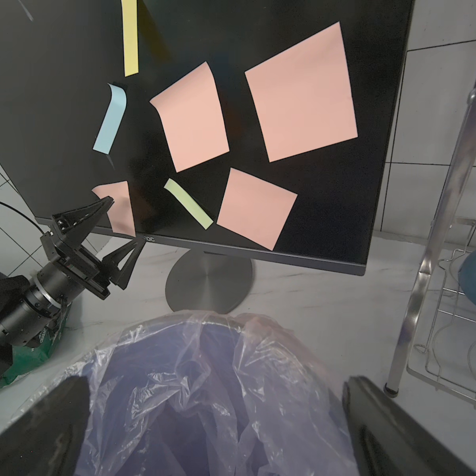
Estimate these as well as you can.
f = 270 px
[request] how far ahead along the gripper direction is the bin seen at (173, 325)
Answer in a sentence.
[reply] The forward offset of the bin seen at (173, 325) from the gripper's fingertips along the gripper's axis is 0.090 m.
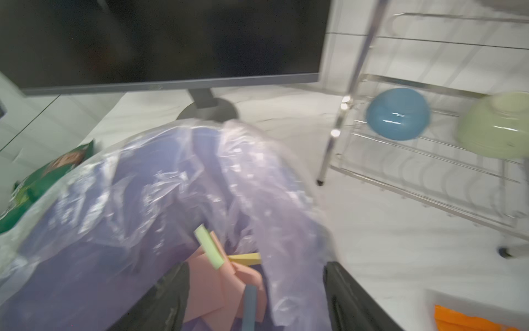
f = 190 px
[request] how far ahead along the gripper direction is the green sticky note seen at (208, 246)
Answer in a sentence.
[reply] The forward offset of the green sticky note seen at (208, 246) from the gripper's fingertips along the gripper's axis is 0.155 m.
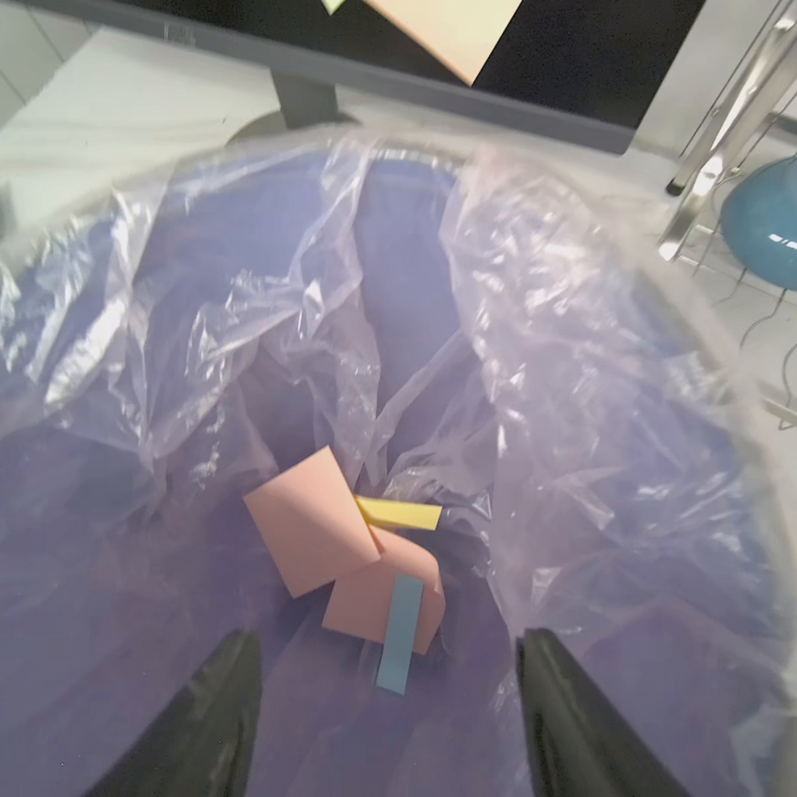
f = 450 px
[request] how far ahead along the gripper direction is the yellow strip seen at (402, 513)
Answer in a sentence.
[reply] The forward offset of the yellow strip seen at (402, 513) from the gripper's fingertips along the gripper's axis is 0.162 m.
